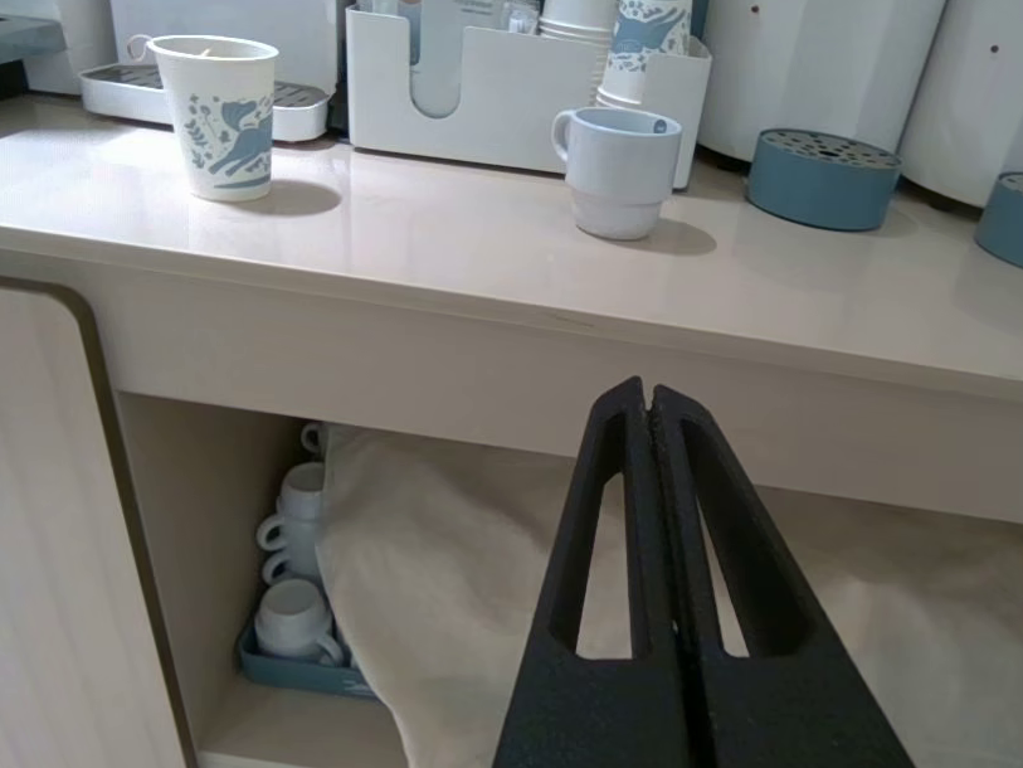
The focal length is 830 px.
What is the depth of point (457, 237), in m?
0.54
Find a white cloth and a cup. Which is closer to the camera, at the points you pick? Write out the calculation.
White cloth: pixel (931, 582), depth ≈ 74.9 cm
Cup: pixel (618, 144), depth ≈ 52.5 cm
Depths: 52.5 < 74.9
Answer: cup
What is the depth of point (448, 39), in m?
0.61
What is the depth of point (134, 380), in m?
0.52
